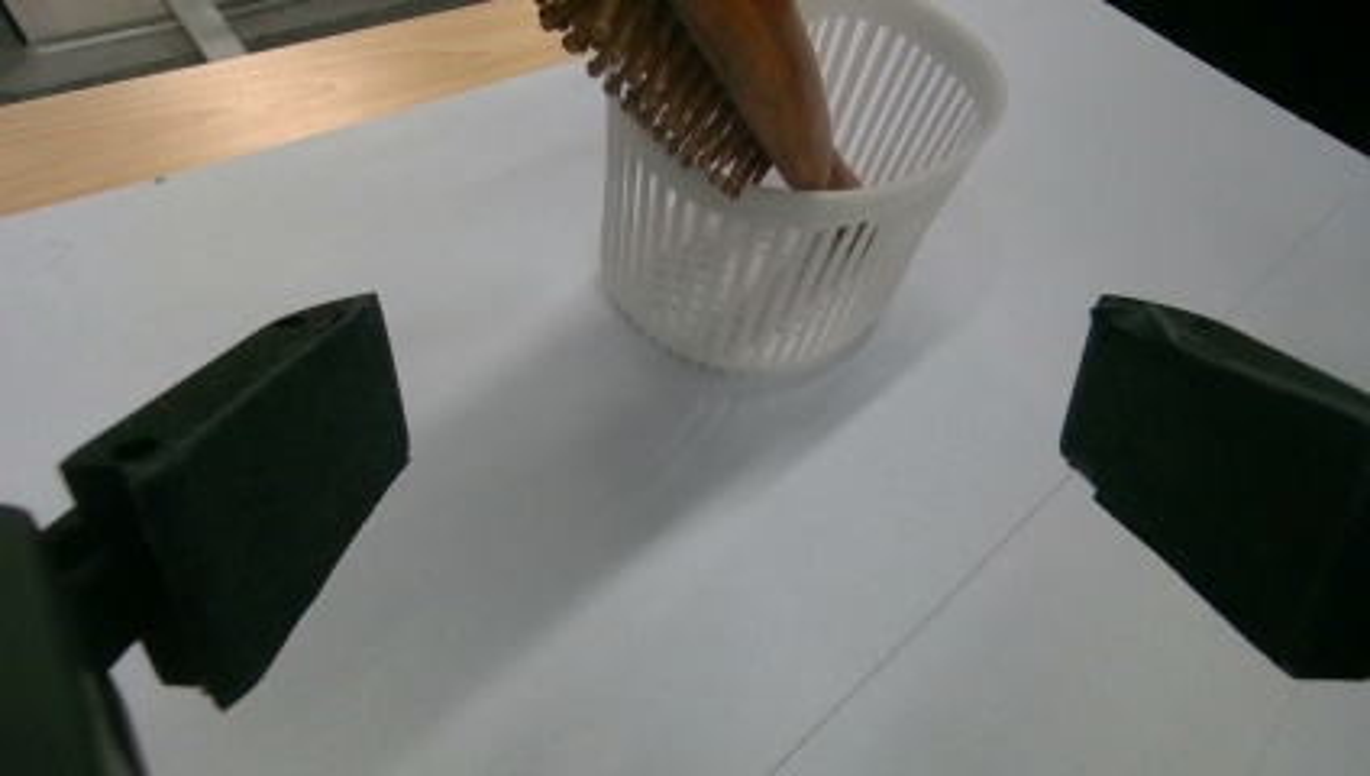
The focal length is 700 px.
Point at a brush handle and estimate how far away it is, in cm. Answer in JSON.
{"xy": [748, 33], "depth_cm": 13.7}
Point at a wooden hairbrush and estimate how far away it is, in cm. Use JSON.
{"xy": [706, 63], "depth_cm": 14.9}
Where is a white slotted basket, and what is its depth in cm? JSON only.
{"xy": [754, 279], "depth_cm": 21.7}
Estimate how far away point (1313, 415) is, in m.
0.06
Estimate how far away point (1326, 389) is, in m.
0.06
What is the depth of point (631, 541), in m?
0.22
